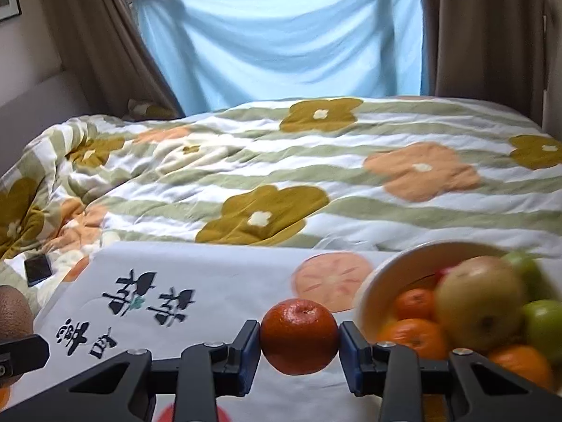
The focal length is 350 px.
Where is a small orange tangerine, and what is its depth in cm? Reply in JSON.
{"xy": [299, 337], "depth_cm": 13.1}
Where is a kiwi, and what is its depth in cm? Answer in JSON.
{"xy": [1, 313], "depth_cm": 13.0}
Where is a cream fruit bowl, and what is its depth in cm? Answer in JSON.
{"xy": [374, 289], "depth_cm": 29.6}
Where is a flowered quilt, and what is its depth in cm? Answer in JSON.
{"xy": [339, 178], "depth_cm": 82.6}
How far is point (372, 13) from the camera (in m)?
1.229
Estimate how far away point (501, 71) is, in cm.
111.2
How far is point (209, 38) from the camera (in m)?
1.395
